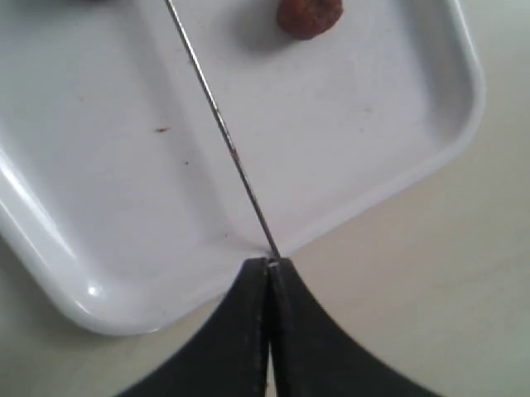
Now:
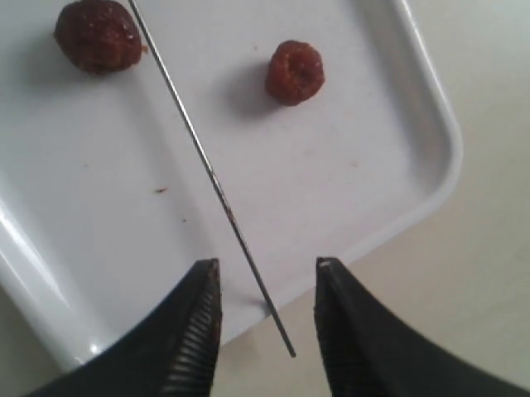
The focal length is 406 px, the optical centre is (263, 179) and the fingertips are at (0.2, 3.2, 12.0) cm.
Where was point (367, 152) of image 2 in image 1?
[382, 96]
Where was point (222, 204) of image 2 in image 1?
[227, 144]
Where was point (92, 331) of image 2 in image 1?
[90, 274]
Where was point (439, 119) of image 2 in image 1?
[463, 62]
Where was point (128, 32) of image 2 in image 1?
out of view
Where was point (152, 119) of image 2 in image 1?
[153, 50]
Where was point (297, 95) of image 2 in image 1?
[312, 27]
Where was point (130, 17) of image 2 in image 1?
out of view
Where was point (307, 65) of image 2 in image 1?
out of view
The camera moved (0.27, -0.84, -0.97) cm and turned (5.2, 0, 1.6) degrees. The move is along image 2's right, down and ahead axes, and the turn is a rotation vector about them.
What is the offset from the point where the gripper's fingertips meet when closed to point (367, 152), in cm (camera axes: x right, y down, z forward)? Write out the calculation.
Same point in image 1: (382, 96)
Lens distortion: small
Without the rotation = (382, 96) rotated by (-5.2, 0, -1.6) degrees = (378, 131)
Parallax in y = 131 - 152 = -21 px
Pixels from centre = 131 - 179 = -48 px
Depth = (focal length * move down - pixels from centre * move ahead) / parallax = (406 * (-0.84) - (-48) * (-0.97)) / (-21) = (-341.04 - 46.56) / (-21) = -387.6 / (-21) = 18.5 cm
Right of the camera = (x - centre x) * depth / focal length = (367 - 263) * 18.5 / 406 = 4.7 cm
Down from the camera = (y - centre y) * depth / focal length = (152 - 179) * 18.5 / 406 = -1.2 cm
Offset = (right, down, depth) - fingertips = (4.7, -1.2, 18.5) - (0.2, 3.2, 12.0) = (4.5, -4.4, 6.5) cm
Between the fingers? no
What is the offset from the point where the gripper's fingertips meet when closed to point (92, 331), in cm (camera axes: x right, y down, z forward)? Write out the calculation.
Same point in image 1: (90, 274)
Lens distortion: small
Without the rotation = (90, 274) rotated by (-5.2, 0, -1.6) degrees = (89, 319)
Parallax in y = 319 - 331 = -12 px
Pixels from centre = 319 - 179 = 140 px
Depth = (focal length * move down - pixels from centre * move ahead) / parallax = (406 * (-0.84) - 140 * (-0.97)) / (-12) = (-341.04 - (-135.8)) / (-12) = -205.24 / (-12) = 17.1 cm
Right of the camera = (x - centre x) * depth / focal length = (92 - 263) * 17.1 / 406 = -7.2 cm
Down from the camera = (y - centre y) * depth / focal length = (331 - 179) * 17.1 / 406 = 6.4 cm
Offset = (right, down, depth) - fingertips = (-7.2, 6.4, 17.1) - (0.2, 3.2, 12.0) = (-7.4, 3.2, 5.1) cm
Between the fingers? no
